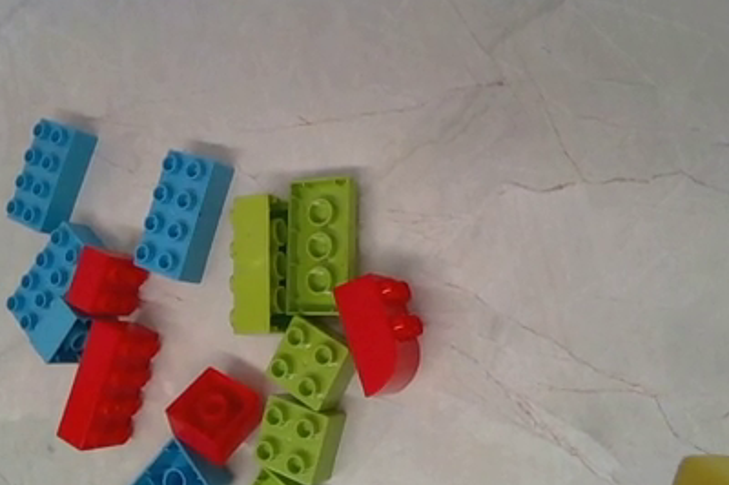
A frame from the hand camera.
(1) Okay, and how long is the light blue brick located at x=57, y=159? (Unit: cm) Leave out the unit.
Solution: 6.2
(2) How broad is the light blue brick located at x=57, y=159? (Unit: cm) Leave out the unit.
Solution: 3.5
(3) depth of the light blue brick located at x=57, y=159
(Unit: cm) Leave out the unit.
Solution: 41.4
